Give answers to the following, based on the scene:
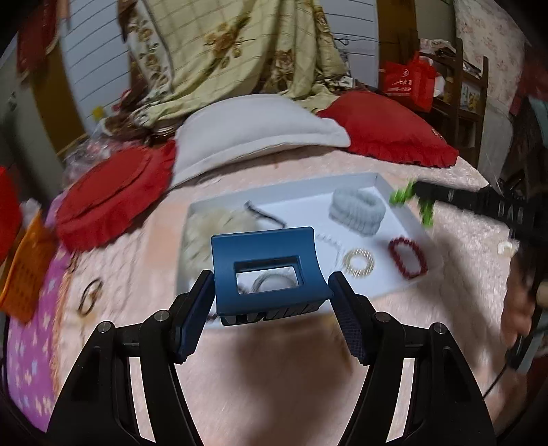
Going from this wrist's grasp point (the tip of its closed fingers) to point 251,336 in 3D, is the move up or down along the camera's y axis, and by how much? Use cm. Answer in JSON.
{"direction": "down", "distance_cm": 9.1}

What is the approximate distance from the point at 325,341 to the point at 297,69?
1012 millimetres

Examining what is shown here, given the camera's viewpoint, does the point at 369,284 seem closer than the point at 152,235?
Yes

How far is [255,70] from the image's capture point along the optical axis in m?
0.676

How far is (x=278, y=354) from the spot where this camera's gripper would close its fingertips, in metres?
0.124

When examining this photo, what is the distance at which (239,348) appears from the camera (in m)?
0.205

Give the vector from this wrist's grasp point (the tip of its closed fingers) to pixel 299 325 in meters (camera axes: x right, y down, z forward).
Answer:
(0.033, 0.079, 0.086)

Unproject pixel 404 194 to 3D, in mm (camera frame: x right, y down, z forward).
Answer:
(124, -29, 167)

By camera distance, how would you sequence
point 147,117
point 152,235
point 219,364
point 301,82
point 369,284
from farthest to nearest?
point 301,82
point 147,117
point 152,235
point 369,284
point 219,364

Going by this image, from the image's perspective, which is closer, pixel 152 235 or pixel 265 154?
pixel 152 235

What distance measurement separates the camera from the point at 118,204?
1.049 ft

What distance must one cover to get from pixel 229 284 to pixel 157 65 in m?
1.060

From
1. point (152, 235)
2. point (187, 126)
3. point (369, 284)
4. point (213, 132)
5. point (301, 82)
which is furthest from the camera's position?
point (301, 82)

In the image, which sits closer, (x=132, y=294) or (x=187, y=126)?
(x=132, y=294)

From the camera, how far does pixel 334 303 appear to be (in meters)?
0.104

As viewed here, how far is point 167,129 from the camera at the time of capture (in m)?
0.713

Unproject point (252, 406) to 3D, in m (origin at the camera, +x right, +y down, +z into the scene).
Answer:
(-0.019, 0.186, 0.157)

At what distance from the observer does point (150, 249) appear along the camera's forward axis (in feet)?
1.000

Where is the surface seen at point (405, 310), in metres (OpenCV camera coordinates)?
(0.165, 0.105, 0.205)

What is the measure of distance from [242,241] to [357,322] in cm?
7.7

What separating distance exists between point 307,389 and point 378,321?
160 mm

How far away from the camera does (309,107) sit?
0.815 meters

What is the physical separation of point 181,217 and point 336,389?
13.90 inches

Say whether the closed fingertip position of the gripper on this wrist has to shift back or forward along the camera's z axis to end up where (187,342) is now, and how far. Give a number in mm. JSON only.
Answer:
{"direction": "back", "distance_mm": 61}

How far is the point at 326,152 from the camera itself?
1.466ft

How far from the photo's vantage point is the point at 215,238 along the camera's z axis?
4.76 inches

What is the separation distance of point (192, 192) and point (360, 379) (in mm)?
421
